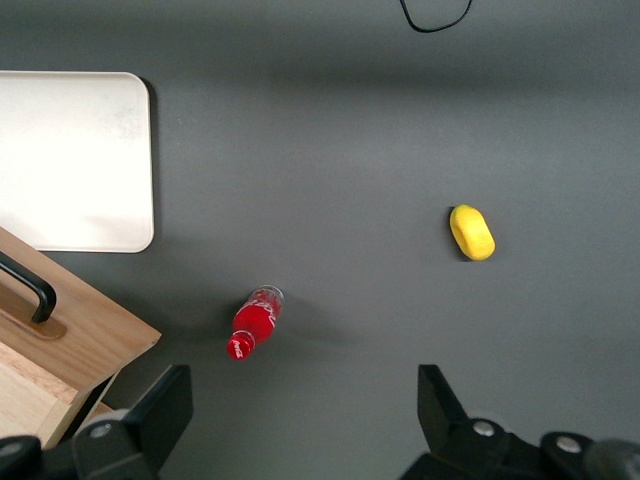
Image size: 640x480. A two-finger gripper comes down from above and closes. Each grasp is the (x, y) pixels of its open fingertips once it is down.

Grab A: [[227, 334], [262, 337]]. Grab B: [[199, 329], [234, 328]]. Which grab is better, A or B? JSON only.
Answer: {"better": "A", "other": "finger_hits_object"}

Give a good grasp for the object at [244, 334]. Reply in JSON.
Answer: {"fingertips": [[226, 328], [263, 348]]}

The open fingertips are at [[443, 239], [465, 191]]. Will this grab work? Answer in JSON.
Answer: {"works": false, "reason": "slips"}

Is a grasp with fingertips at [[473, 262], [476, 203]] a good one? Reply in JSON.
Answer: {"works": true}

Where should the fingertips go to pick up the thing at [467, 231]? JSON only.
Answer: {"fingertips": [[448, 243], [489, 222]]}

